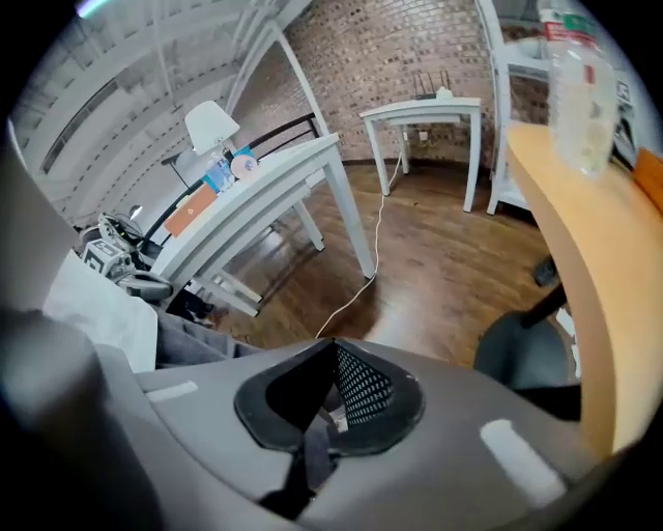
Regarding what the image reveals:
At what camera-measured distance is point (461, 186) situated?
112.6 cm

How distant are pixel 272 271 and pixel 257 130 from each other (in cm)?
418.3

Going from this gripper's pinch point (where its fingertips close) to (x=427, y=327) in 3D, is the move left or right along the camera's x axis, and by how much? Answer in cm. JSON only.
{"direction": "right", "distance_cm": 46.0}

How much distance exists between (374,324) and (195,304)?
1.659 metres

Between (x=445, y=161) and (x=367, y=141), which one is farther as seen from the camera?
(x=367, y=141)

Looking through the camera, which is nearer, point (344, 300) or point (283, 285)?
point (344, 300)

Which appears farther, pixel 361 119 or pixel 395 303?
pixel 361 119

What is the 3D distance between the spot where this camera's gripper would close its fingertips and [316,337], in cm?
83.2

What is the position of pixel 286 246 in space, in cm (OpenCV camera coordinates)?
(-47.6, -16.2, 151.3)

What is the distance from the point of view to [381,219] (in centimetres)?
123.6

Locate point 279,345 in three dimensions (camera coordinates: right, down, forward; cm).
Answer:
(-34.6, 52.3, 88.4)

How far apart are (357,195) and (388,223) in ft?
2.056

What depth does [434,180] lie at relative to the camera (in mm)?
1304

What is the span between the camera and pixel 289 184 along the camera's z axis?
0.400 meters

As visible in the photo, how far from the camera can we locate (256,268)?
1490 mm

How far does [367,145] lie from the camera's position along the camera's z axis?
183.8 centimetres

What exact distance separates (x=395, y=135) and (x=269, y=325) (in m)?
2.315

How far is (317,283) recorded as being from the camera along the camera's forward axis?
1.081 meters

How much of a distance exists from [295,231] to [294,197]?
117.4 centimetres

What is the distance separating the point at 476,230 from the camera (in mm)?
837

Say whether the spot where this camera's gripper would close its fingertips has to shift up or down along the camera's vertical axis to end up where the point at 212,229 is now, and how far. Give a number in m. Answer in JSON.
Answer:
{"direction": "up", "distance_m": 0.129}

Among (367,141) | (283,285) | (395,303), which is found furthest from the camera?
(367,141)

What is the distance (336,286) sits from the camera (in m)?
1.011

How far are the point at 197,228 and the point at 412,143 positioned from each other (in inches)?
82.10

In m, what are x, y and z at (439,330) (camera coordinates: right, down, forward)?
(0.505, 0.324, 0.631)

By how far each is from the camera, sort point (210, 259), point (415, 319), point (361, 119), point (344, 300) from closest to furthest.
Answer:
point (210, 259)
point (415, 319)
point (344, 300)
point (361, 119)

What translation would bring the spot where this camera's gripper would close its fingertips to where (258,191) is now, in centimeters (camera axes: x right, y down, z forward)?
(-17.7, -22.6, 23.3)
